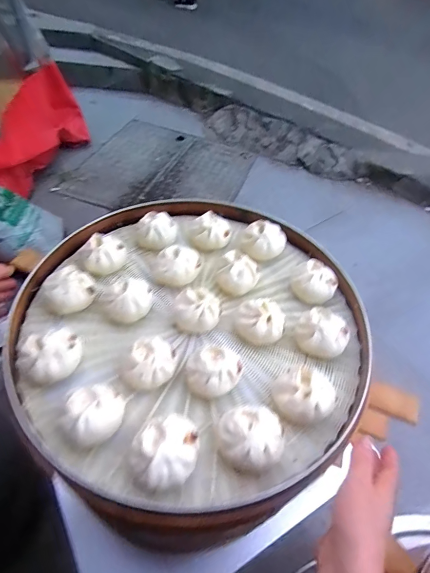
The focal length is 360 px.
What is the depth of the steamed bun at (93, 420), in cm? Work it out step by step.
Opposite edges: (61, 416), (123, 416)
Actual size ≈ 7.1 cm
Size in the image = 123 - 61 = 62 px
Distance = focal length × actual size / size in the image = 360 × 7.1 / 62 = 41.2 cm
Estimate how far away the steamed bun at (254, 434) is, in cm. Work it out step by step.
Opposite edges: (215, 439), (285, 440)
Actual size ≈ 7.7 cm
Size in the image = √((285 - 215)² + (440 - 439)²) = 70 px
Distance = focal length × actual size / size in the image = 360 × 7.7 / 70 = 39.6 cm
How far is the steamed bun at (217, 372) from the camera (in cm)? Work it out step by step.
Opposite edges: (185, 372), (242, 372)
Actual size ≈ 7.2 cm
Size in the image = 242 - 185 = 57 px
Distance = focal length × actual size / size in the image = 360 × 7.2 / 57 = 45.5 cm
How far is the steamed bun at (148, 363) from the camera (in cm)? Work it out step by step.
Opposite edges: (121, 363), (176, 363)
Actual size ≈ 7.0 cm
Size in the image = 176 - 121 = 55 px
Distance = focal length × actual size / size in the image = 360 × 7.0 / 55 = 45.8 cm
